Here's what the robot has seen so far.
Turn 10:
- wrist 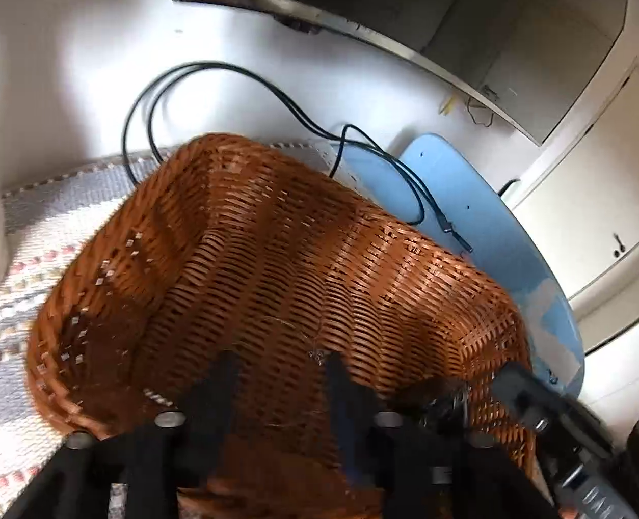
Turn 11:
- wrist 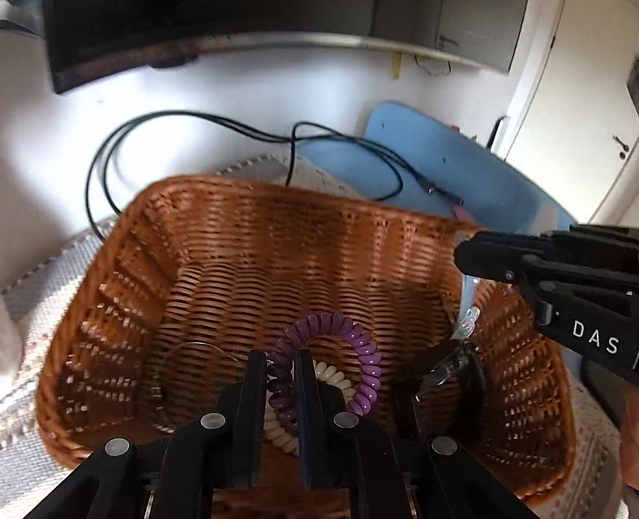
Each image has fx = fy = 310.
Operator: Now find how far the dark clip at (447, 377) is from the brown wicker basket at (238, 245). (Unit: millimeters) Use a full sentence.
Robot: The straight-line distance between the brown wicker basket at (238, 245) and the dark clip at (447, 377) is 161 millimetres.
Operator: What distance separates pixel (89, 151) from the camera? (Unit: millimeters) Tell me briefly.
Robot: Pixel (89, 151) sits 192 millimetres from the camera.
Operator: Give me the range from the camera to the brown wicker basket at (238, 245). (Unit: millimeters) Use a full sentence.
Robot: The brown wicker basket at (238, 245) lies at roughly 220 millimetres from the camera.
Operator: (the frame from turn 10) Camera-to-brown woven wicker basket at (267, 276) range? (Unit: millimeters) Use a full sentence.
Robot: Looking through the camera, the brown woven wicker basket at (267, 276) is about 200 millimetres away.
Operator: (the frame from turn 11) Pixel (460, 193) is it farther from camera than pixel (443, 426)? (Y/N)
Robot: Y
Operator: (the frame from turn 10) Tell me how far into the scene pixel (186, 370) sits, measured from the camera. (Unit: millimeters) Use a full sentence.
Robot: Judging by eye, pixel (186, 370) is 142 millimetres from the camera.
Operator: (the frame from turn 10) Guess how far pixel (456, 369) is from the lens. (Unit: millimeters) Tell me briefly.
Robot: The distance between the lens and pixel (456, 369) is 233 millimetres.
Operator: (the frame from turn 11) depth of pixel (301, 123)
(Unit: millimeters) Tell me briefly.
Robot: The camera is separated from pixel (301, 123) by 366 millimetres.
